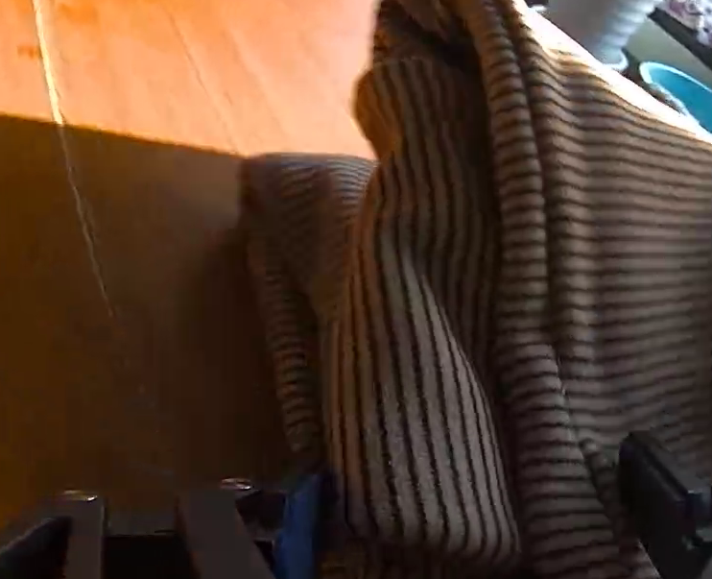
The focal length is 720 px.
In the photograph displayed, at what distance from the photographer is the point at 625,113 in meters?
0.15

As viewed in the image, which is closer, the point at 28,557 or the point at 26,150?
the point at 28,557

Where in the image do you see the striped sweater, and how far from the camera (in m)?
(537, 260), 0.135 m

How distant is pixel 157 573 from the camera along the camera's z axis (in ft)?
0.31

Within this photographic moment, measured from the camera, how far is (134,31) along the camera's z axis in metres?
0.29

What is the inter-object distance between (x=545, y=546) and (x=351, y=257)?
67 mm

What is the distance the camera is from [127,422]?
0.561 ft

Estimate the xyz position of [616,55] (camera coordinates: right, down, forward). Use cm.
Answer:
(68.8, -63.9, 178.4)

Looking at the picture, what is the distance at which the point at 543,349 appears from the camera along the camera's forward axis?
13.2 centimetres

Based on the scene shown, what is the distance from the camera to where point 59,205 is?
21.1 cm

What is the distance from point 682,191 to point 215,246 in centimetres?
13.7

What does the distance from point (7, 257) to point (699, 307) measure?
18.6 centimetres

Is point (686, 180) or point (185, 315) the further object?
point (185, 315)

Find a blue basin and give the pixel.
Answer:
[700, 107]

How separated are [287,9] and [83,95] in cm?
13.9

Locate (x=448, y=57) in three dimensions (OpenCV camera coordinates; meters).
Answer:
(0.019, -0.051, 0.152)

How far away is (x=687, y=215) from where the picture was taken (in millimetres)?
159

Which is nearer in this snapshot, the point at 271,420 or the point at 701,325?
the point at 701,325

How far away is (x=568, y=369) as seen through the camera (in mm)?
133
